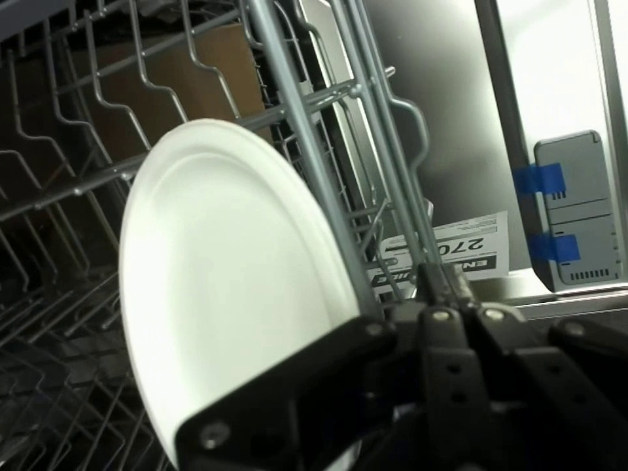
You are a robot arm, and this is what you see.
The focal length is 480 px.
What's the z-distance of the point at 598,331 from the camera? 114mm.
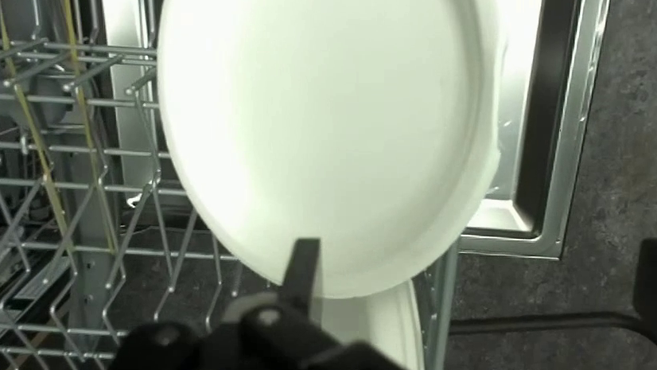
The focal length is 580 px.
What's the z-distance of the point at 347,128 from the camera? 242mm.
